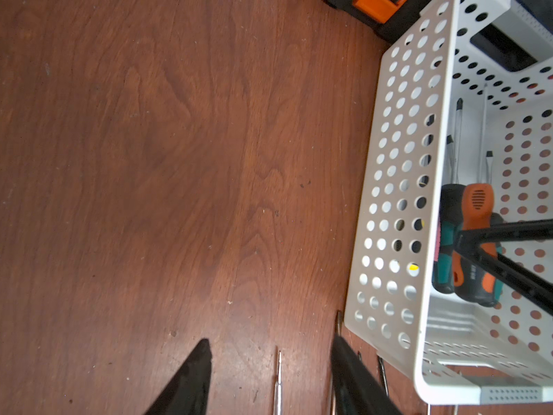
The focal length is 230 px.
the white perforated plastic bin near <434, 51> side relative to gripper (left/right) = right
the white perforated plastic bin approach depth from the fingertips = 155 mm
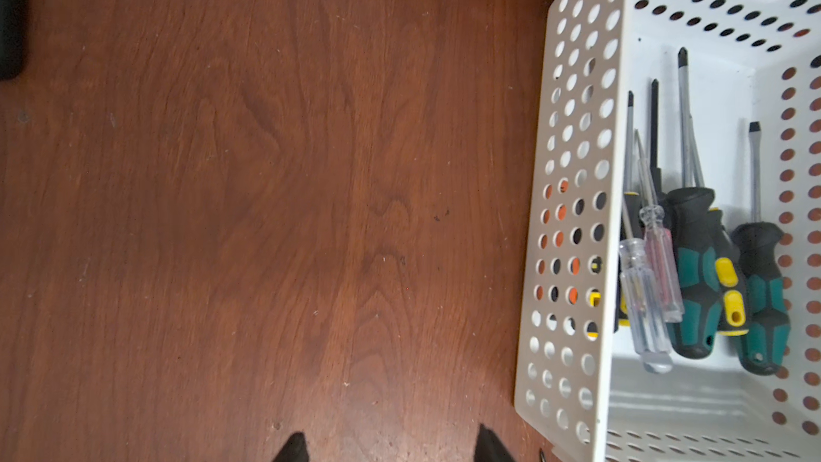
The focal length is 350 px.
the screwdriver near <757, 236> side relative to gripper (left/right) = right
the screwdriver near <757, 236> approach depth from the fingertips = 162 mm
